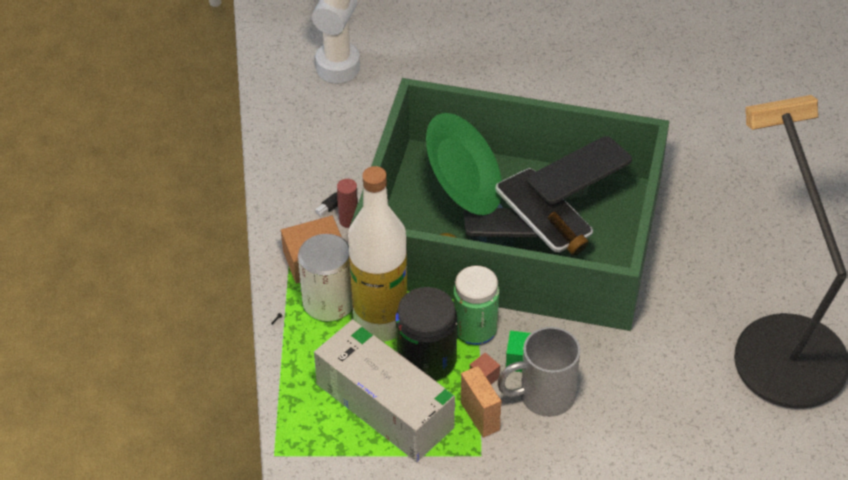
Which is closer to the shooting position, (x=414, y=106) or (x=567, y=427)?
(x=567, y=427)

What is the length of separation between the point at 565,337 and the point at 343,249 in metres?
0.328

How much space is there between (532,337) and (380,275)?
21.7 centimetres

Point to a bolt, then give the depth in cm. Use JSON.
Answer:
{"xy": [568, 235], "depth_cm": 235.4}

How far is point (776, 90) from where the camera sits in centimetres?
266.6

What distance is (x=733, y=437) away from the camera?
2246 mm

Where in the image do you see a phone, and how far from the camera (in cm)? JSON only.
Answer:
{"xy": [579, 169], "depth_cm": 242.2}

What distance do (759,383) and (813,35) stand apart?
0.725 meters

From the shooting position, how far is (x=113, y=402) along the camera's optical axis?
3.267m

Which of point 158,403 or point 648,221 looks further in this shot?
point 158,403

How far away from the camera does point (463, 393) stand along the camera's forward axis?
225.5cm

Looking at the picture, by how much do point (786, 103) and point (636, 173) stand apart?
15.78 inches

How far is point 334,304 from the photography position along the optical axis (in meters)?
2.345

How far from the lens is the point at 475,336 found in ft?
7.634

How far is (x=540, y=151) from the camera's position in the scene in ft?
8.369

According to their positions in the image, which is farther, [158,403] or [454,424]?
[158,403]

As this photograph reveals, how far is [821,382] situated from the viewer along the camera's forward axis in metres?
2.280

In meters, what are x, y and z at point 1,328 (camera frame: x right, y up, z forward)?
(-0.844, -0.177, 3.385)

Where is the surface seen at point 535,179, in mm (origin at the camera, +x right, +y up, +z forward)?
(159, 86, 2422)
